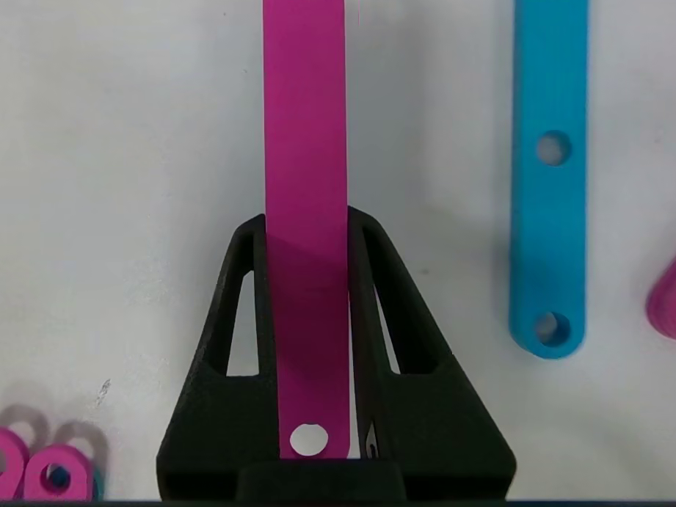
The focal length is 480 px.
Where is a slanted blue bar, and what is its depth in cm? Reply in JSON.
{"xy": [549, 185], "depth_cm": 13.2}
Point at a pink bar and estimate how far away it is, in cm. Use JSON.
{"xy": [304, 17], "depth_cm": 11.5}
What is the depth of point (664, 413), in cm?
13.5
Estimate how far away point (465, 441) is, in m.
0.073
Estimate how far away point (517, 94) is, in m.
0.136
